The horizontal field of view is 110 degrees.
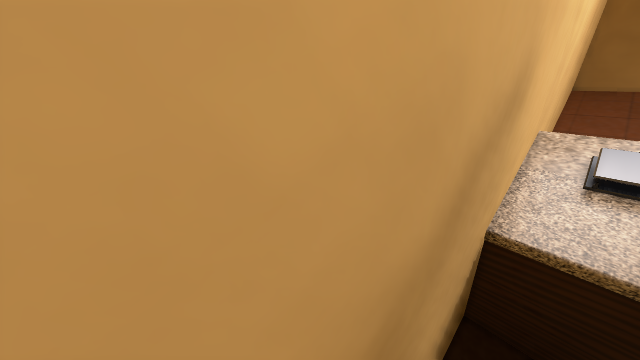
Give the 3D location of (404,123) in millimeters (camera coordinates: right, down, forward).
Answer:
(78, -52, 208)

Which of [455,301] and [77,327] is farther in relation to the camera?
[455,301]

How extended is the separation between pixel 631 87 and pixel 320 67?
4.599 meters

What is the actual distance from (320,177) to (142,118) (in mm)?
98

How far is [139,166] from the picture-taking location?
0.083m

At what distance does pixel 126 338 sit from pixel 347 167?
0.148 m

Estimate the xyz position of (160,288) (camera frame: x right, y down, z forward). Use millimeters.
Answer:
(-71, 49, 101)

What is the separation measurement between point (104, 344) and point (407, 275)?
356mm

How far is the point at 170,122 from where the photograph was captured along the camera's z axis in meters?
0.086

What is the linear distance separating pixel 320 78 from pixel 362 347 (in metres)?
0.344

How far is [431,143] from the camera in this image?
0.870ft

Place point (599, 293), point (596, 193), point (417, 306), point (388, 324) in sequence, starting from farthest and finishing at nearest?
point (596, 193) > point (599, 293) > point (417, 306) > point (388, 324)

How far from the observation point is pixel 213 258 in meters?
0.115

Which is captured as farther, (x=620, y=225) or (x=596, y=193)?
(x=596, y=193)

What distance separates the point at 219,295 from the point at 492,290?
1461mm

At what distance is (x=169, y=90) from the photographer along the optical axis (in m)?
0.083

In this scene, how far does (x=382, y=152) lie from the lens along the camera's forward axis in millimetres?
196

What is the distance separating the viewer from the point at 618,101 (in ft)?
8.617

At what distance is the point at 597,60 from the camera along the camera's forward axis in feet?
8.958

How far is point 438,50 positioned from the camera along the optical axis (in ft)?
0.694

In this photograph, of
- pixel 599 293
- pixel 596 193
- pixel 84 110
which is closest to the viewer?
pixel 84 110

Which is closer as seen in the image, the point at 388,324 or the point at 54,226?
the point at 54,226

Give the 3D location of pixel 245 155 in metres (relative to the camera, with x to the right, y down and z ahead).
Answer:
(-0.036, -0.012, 0.110)
